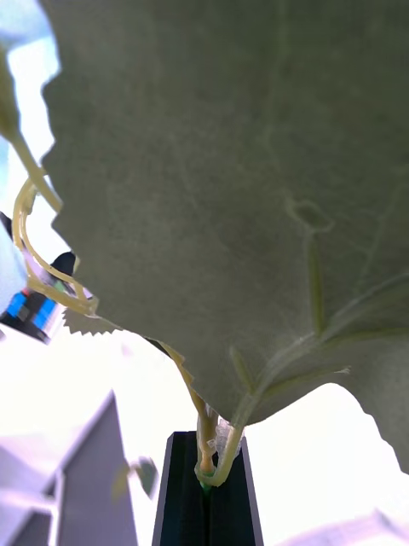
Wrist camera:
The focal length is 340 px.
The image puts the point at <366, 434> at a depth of 32.7 cm.
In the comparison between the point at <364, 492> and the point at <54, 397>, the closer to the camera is the point at <364, 492>.
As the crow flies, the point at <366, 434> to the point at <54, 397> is 273.3 cm.
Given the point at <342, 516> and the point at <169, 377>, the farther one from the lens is the point at <169, 377>.
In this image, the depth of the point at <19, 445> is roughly 263.1 cm.
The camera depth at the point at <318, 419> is 37.7 cm.
